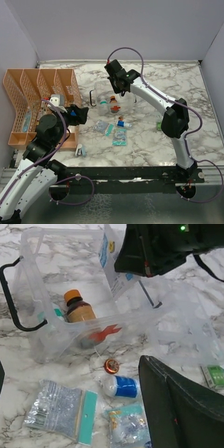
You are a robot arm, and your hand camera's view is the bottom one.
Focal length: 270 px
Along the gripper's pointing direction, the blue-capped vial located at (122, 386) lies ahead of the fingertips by 12 centimeters.
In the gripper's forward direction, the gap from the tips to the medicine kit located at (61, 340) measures 14 centimeters.
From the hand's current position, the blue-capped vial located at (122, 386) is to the right.
